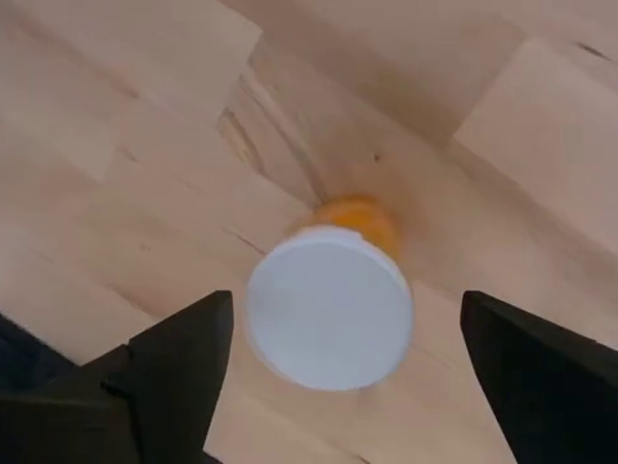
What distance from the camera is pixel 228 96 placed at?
164 millimetres

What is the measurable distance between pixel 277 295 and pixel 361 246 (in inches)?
1.00

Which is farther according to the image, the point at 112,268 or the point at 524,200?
the point at 112,268

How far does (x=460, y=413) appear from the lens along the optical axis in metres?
0.183

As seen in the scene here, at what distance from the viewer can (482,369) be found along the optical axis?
9.4 centimetres

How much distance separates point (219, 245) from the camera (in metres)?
0.184

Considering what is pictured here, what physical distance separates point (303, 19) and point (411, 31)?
0.038 m

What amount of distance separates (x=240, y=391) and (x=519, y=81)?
179 mm

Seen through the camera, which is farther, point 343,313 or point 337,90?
point 337,90

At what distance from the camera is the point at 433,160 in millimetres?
154

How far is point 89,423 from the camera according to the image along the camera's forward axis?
0.049m

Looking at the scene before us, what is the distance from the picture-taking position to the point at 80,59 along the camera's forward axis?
172 mm

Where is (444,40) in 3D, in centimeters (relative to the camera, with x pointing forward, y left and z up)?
(14.2, -4.6, 6.5)

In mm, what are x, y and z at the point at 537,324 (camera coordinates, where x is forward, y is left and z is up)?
(83, -46, -18)

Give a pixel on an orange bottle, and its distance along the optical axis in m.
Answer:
(328, 307), 0.106 m

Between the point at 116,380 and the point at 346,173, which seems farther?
the point at 346,173

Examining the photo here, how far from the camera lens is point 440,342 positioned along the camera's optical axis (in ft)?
0.574

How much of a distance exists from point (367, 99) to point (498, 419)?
0.365 feet
